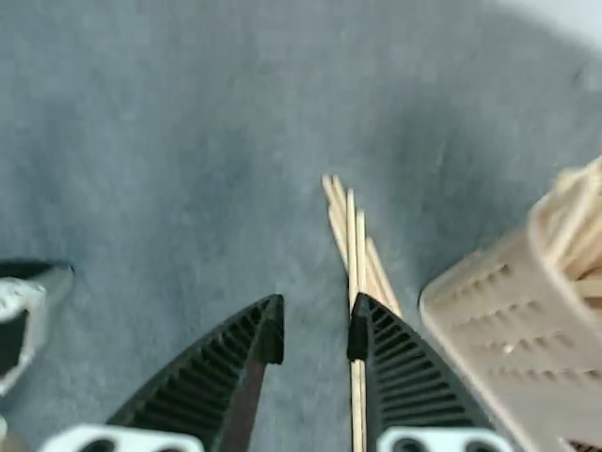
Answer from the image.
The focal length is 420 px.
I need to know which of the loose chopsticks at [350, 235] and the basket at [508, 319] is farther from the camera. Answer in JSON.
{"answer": "loose chopsticks"}
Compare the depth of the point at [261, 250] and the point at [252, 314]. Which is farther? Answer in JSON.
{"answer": "point at [261, 250]"}
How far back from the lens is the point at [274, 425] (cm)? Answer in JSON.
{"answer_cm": 25.8}
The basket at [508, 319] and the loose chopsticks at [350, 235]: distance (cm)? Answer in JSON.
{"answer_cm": 12.9}
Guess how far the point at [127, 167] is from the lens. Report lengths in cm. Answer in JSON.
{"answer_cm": 31.3}
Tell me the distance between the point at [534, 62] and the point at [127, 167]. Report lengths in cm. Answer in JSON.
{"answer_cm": 34.5}
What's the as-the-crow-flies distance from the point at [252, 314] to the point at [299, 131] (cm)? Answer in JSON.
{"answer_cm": 23.2}
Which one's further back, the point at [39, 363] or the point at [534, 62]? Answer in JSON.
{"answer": "point at [534, 62]"}
